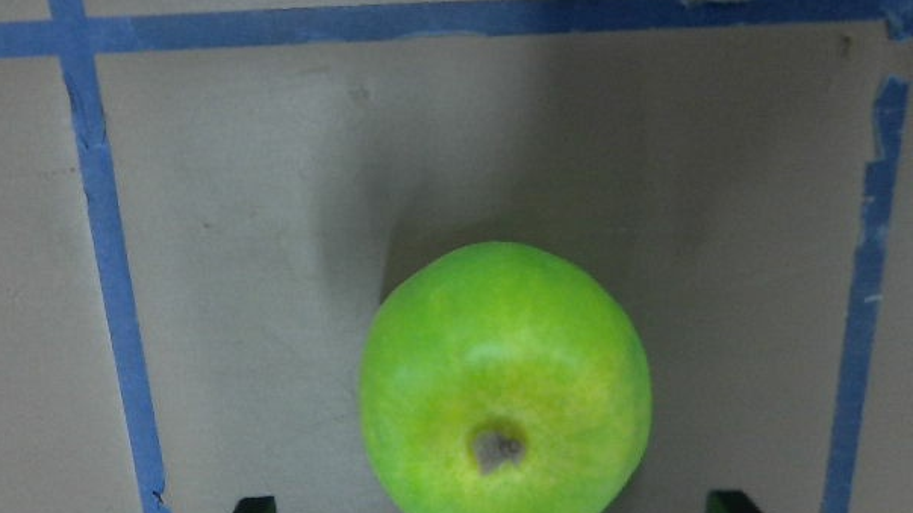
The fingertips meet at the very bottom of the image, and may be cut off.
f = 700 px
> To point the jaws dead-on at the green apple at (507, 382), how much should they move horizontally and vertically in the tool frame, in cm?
0.5 to the right; 2.7 up
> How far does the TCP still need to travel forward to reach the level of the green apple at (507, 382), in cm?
1.0
